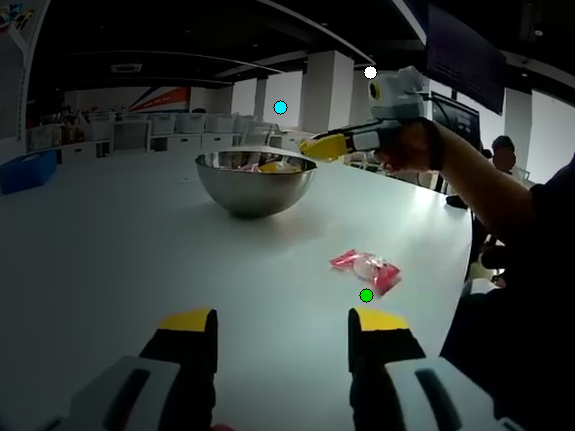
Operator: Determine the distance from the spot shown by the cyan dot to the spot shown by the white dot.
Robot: As the crow flies, the spot shown by the cyan dot to the spot shown by the white dot is 242 centimetres.
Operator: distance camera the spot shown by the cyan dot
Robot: The depth of the spot shown by the cyan dot is 540 centimetres.
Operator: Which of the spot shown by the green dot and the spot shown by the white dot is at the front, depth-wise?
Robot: In the depth comparison of the spot shown by the green dot and the spot shown by the white dot, the closer one is the spot shown by the green dot.
